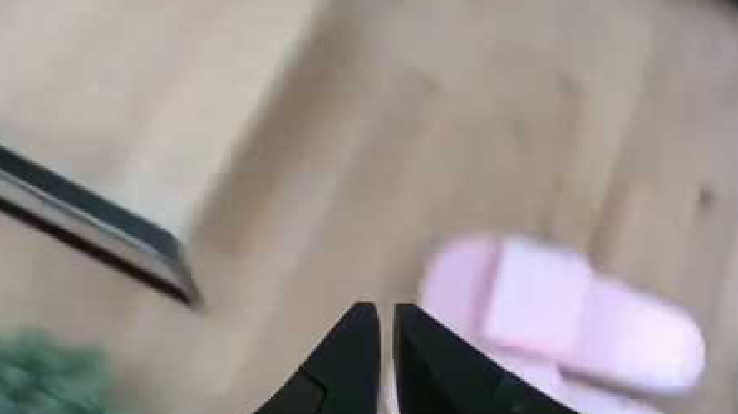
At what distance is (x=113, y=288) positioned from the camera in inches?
16.22

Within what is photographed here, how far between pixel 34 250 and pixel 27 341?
12.8cm

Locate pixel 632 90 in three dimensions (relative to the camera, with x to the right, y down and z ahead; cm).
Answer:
(27.8, -12.2, 58.9)

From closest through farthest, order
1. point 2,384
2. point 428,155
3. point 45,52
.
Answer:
point 2,384 < point 45,52 < point 428,155

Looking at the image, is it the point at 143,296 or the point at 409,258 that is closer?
the point at 143,296

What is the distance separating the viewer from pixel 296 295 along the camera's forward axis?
0.442 metres

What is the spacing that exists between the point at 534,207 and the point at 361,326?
17.87 inches

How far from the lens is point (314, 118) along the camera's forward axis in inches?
19.64

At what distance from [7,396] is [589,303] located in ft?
1.413

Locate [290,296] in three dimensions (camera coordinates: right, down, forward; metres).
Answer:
(-0.066, 0.075, 0.441)

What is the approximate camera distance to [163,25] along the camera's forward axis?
33.2 cm

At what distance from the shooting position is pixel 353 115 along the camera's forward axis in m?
0.509

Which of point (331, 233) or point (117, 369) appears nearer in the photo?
point (117, 369)

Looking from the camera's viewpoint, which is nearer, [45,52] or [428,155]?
[45,52]

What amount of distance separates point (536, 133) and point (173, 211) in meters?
0.378

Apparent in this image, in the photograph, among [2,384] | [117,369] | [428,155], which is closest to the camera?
[2,384]

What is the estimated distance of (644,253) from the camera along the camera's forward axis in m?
0.526

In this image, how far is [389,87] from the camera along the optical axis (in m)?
0.527

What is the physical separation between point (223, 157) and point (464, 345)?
255mm

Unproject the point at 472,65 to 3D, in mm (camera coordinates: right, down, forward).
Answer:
(104, -142, 556)

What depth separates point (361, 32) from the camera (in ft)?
1.773

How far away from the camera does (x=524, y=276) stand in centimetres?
43.7

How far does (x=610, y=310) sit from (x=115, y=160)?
1.336 ft
